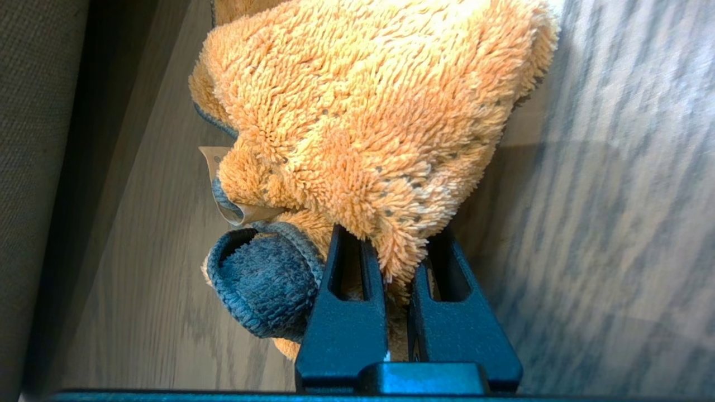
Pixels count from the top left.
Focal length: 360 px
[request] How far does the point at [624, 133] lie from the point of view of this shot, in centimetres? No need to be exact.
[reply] 11 cm.
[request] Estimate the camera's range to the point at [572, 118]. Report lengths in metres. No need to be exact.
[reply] 0.12 m.
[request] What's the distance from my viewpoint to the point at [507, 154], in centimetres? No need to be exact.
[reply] 13 cm.
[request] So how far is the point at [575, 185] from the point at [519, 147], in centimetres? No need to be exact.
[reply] 2 cm.
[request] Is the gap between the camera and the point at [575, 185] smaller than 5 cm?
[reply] No.
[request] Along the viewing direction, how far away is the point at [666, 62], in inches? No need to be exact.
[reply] 4 in.
